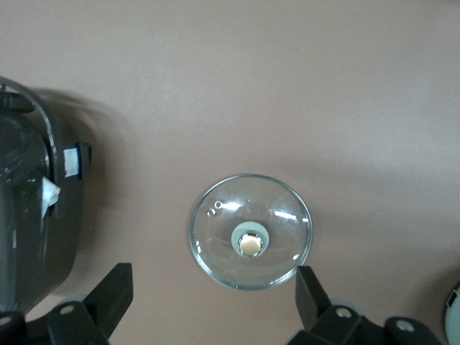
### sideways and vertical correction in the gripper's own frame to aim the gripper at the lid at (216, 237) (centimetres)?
left by 2.2 centimeters, down by 9.7 centimeters

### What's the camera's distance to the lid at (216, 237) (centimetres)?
56.0 centimeters

